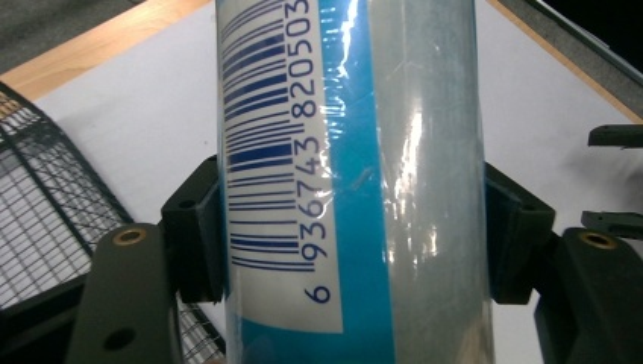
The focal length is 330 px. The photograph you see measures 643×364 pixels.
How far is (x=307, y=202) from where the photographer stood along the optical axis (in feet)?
0.21

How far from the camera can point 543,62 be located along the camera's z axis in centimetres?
36.7

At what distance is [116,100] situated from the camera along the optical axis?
297 millimetres

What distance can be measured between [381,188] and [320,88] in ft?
0.07

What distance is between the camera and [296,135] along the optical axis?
66mm

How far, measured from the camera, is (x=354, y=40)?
0.06 metres

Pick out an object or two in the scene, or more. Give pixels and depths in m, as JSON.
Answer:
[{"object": "can", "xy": [261, 152], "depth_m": 0.069}]

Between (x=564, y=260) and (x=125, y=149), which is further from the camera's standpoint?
(x=125, y=149)

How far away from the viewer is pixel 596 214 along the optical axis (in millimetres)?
261

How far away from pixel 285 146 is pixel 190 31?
323 millimetres

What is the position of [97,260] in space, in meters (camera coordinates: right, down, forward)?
(-0.045, 0.015, 0.065)

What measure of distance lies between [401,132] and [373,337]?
1.58 inches

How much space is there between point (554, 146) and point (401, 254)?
13.86 inches

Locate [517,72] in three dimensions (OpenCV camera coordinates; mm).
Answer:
(215, -121, 358)

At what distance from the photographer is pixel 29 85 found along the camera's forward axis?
0.30 metres

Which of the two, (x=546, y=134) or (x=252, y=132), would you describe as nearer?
(x=252, y=132)

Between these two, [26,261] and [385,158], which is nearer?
[385,158]

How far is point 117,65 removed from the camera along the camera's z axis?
308 mm
